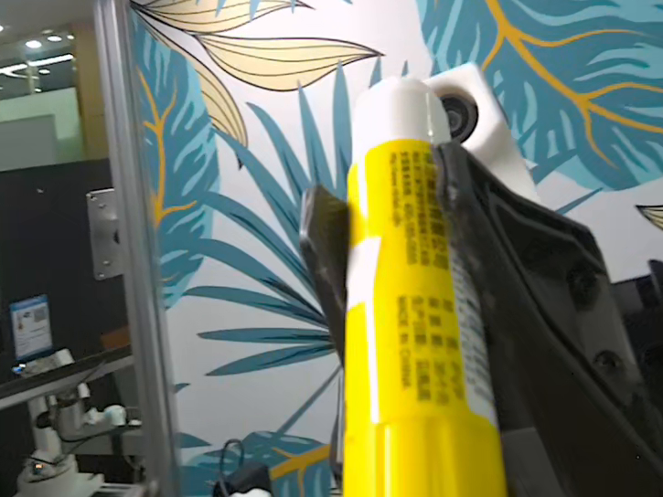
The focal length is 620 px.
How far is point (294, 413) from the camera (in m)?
0.691
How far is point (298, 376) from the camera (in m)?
0.687
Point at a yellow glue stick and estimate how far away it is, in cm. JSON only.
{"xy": [425, 480], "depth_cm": 8.2}
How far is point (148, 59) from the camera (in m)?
0.717
